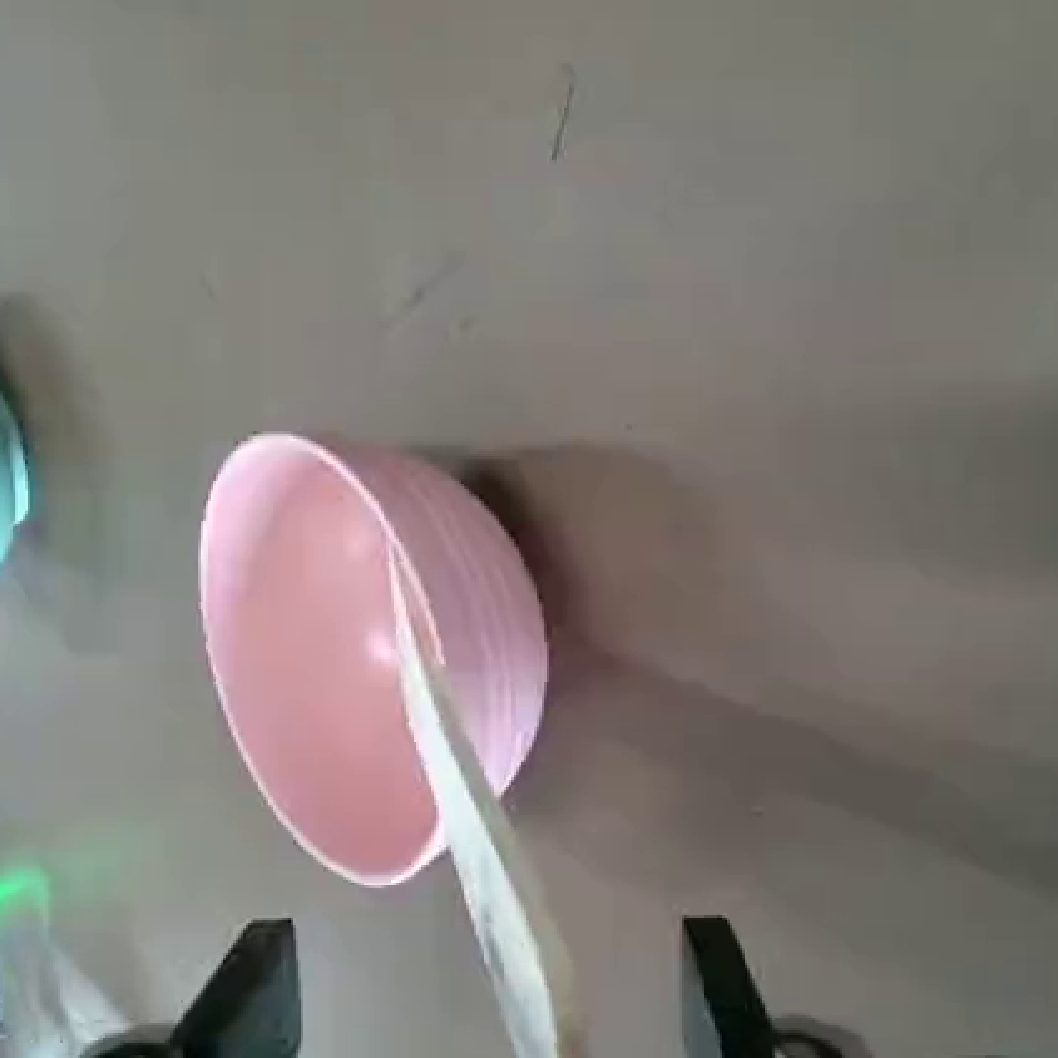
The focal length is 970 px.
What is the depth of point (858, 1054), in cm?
22.1
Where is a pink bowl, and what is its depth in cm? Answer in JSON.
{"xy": [307, 520], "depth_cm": 28.5}
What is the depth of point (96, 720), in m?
0.59
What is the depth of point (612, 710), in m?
0.26
